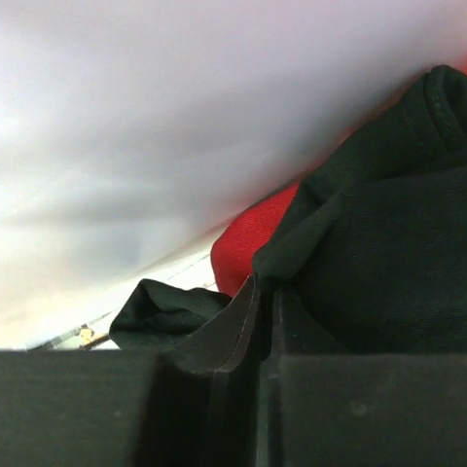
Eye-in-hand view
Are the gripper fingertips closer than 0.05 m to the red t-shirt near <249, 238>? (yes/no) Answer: yes
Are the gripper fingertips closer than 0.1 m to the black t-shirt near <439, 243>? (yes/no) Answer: yes
